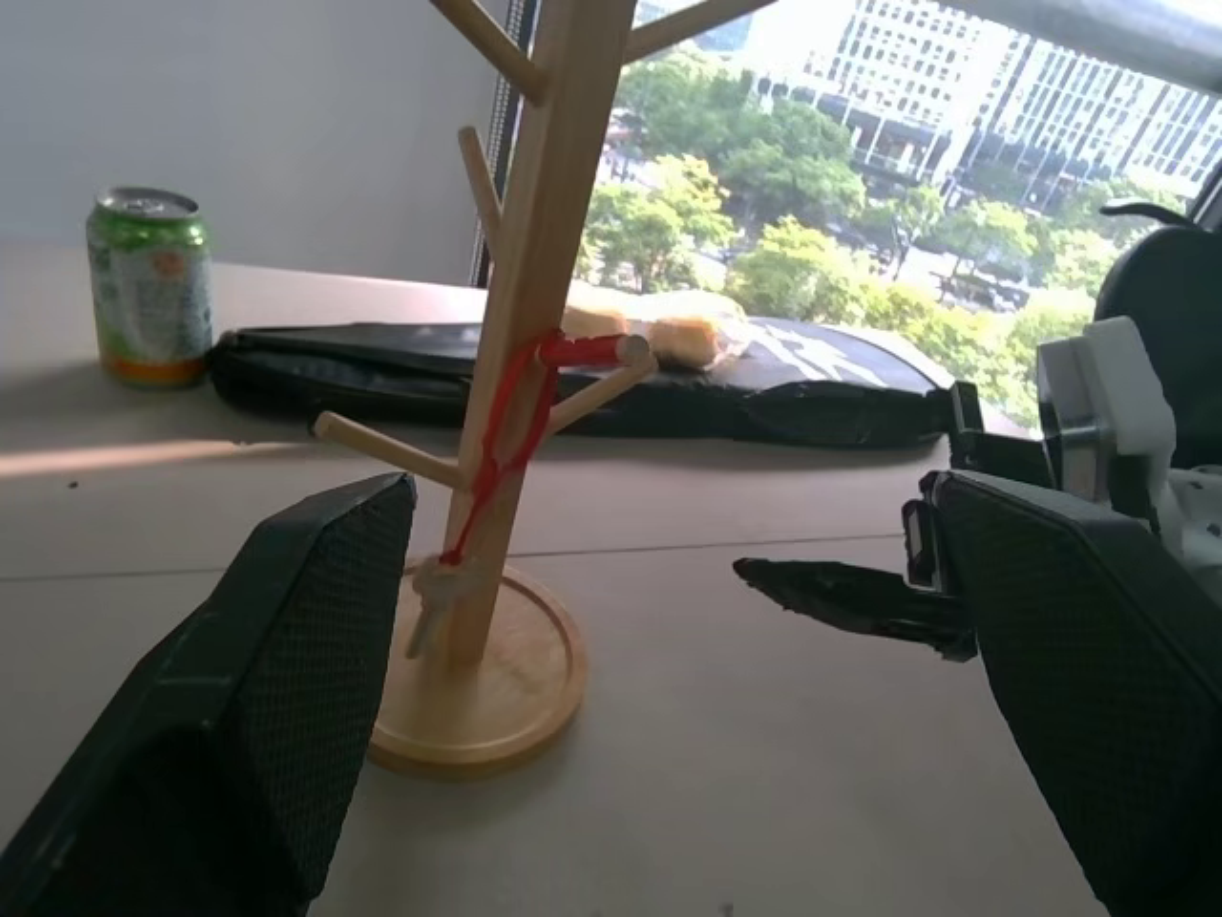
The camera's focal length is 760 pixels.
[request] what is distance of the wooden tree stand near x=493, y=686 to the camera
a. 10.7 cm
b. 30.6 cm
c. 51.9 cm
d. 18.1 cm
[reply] b.
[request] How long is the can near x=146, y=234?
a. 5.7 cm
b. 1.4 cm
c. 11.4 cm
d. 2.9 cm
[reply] c.
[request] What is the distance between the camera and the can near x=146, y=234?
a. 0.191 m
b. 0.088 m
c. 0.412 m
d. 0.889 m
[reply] c.
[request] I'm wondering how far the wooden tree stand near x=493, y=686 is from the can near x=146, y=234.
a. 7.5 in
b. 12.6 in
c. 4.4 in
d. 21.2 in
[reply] b.
